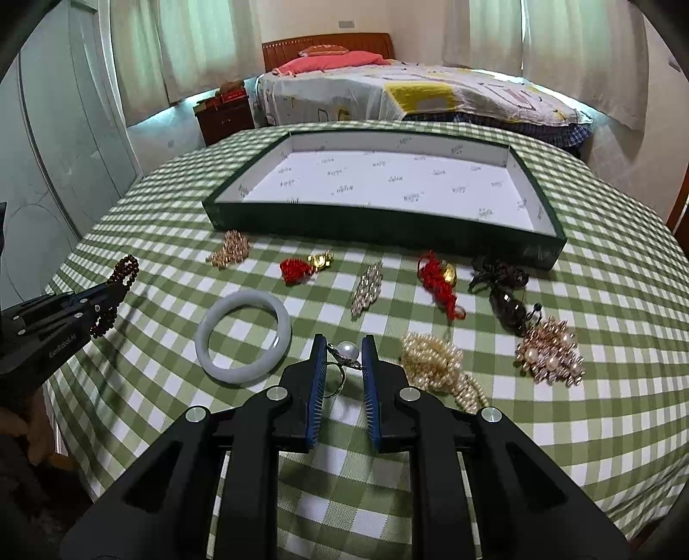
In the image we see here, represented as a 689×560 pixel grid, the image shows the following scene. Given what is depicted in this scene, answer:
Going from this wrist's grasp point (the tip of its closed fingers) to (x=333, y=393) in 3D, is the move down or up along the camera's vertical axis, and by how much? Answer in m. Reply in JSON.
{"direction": "down", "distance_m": 0.028}

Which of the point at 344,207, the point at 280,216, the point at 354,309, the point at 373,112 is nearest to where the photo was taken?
the point at 354,309

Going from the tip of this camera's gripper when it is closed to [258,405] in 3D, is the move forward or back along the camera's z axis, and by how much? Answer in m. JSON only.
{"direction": "back", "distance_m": 0.059}

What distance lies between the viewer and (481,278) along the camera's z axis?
0.175 m

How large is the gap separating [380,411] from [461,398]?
0.259ft

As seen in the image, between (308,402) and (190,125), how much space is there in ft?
8.954

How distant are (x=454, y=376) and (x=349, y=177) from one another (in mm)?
253

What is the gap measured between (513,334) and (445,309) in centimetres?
5.1

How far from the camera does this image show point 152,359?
159 millimetres

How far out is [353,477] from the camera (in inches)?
4.09

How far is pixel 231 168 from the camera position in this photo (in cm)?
38.9

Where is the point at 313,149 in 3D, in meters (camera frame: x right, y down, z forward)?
(-0.048, -0.199, 0.377)

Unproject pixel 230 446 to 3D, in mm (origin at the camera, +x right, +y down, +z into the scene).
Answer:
(-34, 51, 63)

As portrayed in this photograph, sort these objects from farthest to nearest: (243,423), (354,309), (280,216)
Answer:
(280,216), (354,309), (243,423)

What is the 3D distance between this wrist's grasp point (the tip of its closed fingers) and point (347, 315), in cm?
4.6

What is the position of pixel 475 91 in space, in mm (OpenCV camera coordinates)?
(405, -576, 599)

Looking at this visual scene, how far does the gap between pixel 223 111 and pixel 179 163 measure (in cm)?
171.5

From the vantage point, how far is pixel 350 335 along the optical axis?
163mm

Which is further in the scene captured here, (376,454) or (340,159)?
(340,159)

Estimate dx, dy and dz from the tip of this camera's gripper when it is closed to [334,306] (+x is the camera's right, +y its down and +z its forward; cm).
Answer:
(-0.8, -1.7, 5.0)

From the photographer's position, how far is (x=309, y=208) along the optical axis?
206 mm

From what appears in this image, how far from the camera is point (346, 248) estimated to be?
0.217 metres

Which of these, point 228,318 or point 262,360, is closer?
point 262,360

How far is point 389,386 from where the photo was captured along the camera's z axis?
0.083m

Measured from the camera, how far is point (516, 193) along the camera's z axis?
25.7 centimetres

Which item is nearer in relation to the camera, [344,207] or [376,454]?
[376,454]

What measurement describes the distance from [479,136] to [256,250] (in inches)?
20.03
